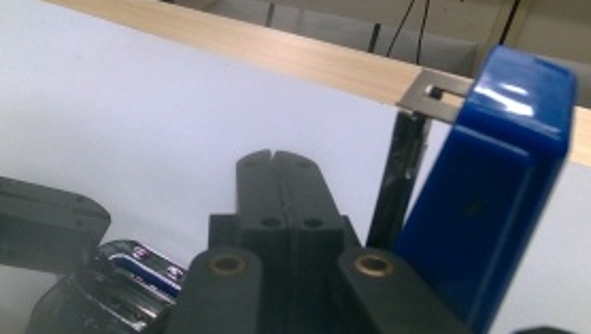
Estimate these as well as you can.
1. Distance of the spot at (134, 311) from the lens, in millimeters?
147 mm
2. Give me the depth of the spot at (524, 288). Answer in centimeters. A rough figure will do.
20 cm
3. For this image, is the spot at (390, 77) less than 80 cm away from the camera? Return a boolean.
True
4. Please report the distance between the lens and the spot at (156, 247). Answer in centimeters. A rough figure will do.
20 cm
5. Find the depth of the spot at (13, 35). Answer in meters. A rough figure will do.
0.34 m
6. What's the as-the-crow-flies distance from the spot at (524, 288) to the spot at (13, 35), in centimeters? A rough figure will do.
38 cm
